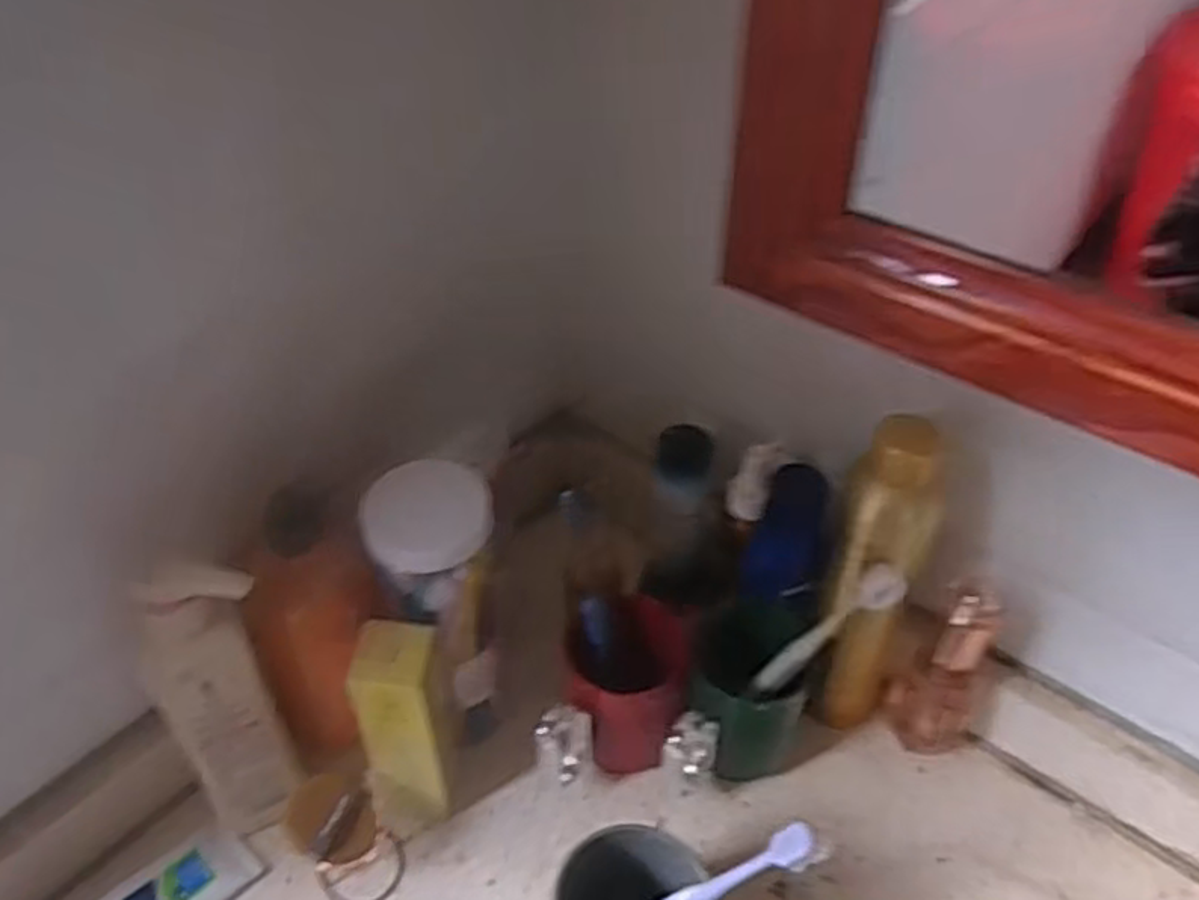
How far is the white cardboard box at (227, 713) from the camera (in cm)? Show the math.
Edges: (179, 559), (248, 834)
True size ≈ 15.5 cm
Size in pixels = √((248 − 179)² + (834 − 559)²) = 284 px
Focal length ≈ 980 px
Depth = focal length × true size ÷ size in pixels = 980 × 15.5 ÷ 284 = 53.5 cm
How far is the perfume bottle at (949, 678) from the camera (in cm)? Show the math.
Edges: (966, 581), (923, 753)
True size ≈ 10.4 cm
Size in pixels = √((966 − 923)² + (753 − 581)²) = 177 px
Depth = focal length × true size ÷ size in pixels = 980 × 10.4 ÷ 177 = 57.6 cm
